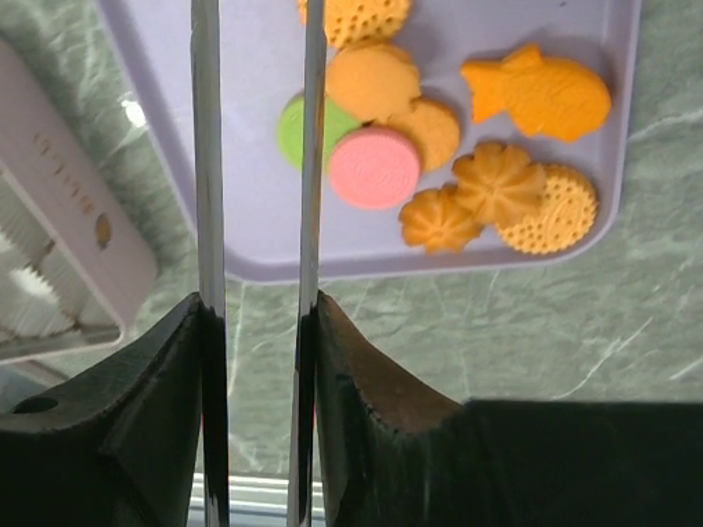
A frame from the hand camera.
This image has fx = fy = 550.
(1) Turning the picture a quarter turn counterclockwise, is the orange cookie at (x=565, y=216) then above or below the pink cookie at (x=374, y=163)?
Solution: Above
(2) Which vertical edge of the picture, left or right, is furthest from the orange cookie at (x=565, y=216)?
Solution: Left
